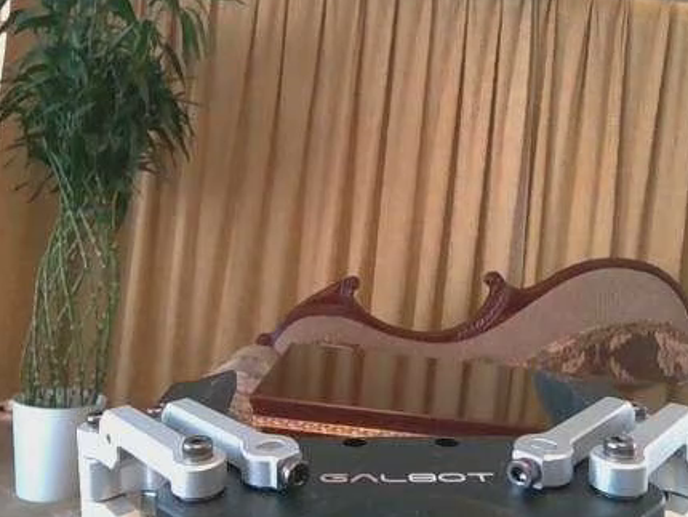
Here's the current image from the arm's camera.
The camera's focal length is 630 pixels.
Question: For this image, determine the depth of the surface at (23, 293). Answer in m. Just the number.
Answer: 3.03

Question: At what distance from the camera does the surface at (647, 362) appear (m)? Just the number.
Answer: 2.15

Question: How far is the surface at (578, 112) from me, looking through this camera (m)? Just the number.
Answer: 3.02

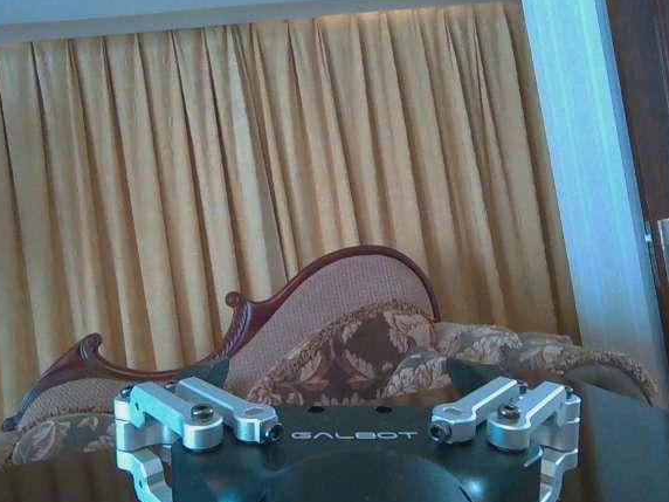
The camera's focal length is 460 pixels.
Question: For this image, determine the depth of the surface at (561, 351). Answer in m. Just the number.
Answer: 1.08

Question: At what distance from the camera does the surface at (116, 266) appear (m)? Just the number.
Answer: 2.22

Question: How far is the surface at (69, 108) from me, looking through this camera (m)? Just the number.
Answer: 2.23

